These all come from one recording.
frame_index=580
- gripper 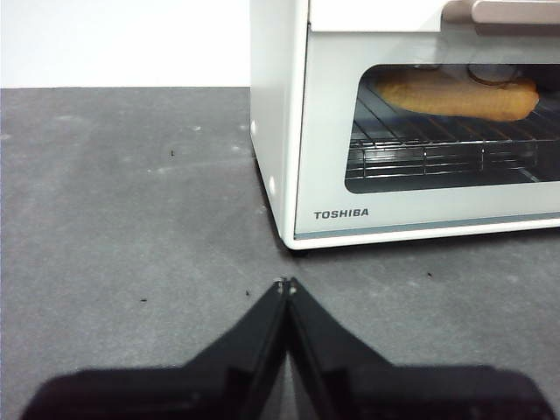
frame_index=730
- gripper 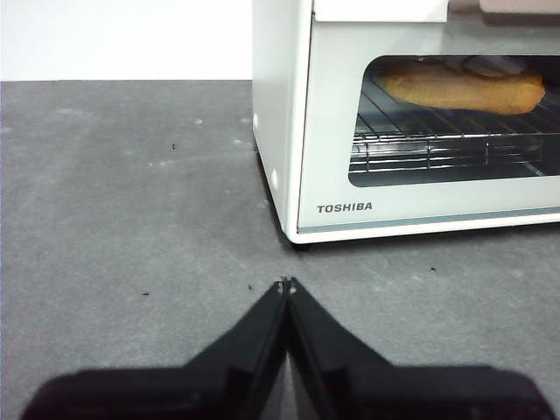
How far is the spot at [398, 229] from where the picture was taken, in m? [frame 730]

About 0.294 meters

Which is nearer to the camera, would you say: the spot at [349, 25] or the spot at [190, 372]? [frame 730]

The spot at [190, 372]

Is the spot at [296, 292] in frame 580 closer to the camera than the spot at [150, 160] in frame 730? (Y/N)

Y

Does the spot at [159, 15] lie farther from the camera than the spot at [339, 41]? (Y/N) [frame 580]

Y

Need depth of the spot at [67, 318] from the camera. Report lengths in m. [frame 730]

About 0.251 meters

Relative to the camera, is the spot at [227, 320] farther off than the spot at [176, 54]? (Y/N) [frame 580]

N

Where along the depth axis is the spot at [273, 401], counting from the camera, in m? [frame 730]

About 0.099 meters

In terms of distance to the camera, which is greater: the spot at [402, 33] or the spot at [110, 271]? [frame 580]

The spot at [110, 271]

